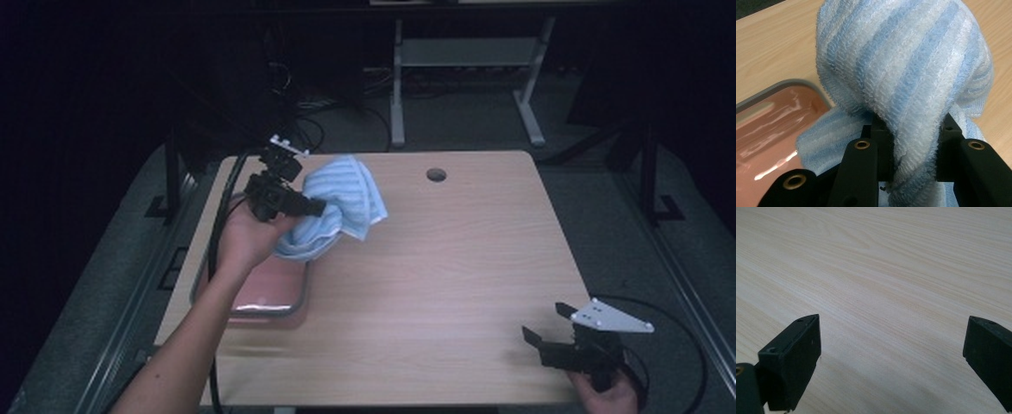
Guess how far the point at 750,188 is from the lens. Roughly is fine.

27 cm

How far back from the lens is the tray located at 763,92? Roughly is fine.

22 cm

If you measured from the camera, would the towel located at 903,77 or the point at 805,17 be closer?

The towel located at 903,77

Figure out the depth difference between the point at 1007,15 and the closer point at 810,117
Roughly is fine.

10 cm

